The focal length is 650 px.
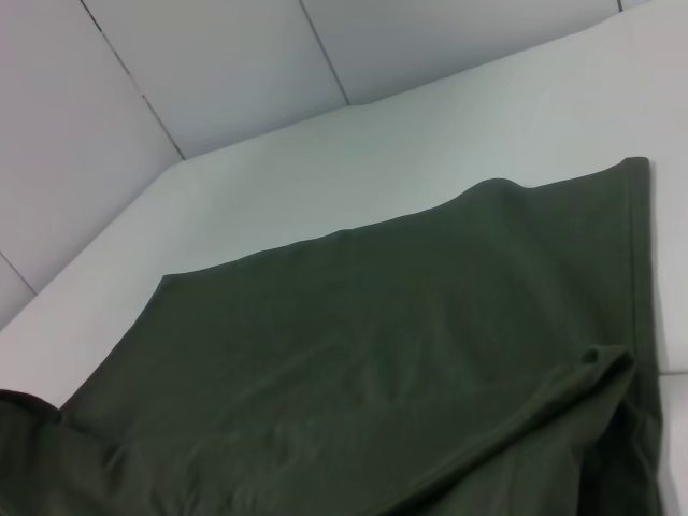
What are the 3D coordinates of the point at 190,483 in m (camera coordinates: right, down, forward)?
(-0.106, 0.149, 0.435)

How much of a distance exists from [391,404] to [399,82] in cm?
64.0

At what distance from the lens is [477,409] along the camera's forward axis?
36.8cm

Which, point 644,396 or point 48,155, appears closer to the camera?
point 644,396

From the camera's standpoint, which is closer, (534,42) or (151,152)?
(534,42)

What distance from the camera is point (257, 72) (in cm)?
101.8

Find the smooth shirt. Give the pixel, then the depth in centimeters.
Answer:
(376,344), 46.6 centimeters

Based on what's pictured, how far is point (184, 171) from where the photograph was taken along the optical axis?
1.13 m

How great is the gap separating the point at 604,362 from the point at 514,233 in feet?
0.66

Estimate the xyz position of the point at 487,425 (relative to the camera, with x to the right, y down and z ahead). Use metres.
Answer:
(0.074, 0.090, 0.355)

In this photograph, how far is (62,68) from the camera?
40.11 inches

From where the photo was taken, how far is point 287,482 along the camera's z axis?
394 millimetres

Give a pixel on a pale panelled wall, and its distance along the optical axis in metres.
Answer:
(216, 65), 1.036 metres

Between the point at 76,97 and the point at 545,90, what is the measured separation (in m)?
0.72

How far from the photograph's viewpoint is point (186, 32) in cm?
101.6

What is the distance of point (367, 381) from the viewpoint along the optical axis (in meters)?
0.44

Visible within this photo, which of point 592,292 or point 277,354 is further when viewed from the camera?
point 277,354

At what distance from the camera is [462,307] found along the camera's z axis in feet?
1.49

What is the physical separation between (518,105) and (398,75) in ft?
0.91
